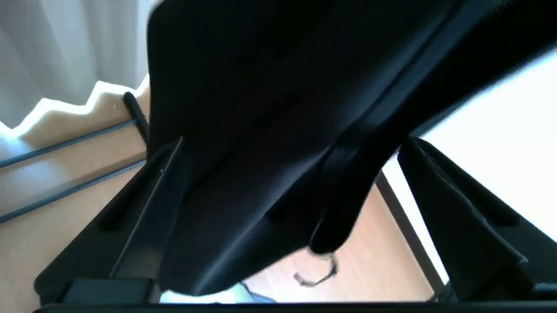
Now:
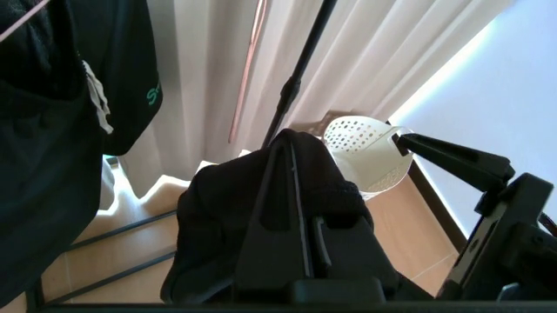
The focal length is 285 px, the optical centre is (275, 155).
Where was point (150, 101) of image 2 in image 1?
out of view
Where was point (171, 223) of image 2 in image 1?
[67, 155]
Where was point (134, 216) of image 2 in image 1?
[9, 150]
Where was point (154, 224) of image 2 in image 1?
[44, 158]
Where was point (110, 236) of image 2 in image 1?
out of view
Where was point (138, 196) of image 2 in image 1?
[10, 126]
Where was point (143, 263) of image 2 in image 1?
[31, 204]
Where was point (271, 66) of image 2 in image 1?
out of view
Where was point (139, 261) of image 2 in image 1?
[26, 203]
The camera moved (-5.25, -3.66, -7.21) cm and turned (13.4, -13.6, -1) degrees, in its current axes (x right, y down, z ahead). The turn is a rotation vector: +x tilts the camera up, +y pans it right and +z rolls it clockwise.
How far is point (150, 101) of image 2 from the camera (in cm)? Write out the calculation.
Same point in image 1: out of view, so can't triangulate
Depth by eye ~ 60.5 cm
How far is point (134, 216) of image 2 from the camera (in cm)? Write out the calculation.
Same point in image 1: (9, 150)
Lens distortion: small
Without the rotation = (9, 150) rotated by (-13.4, 13.6, 1) degrees = (110, 210)
Shift in x = 110 - 134 = -24 px
Pixels from centre = 110 - 275 = -165 px
Depth = (focal length * move right - pixels from centre * move ahead) / shift = (285 * (-5.25) - (-165) * (-7.21)) / (-24) = (-1496.25 - 1189.65) / (-24) = -2685.9 / (-24) = 111.9 cm
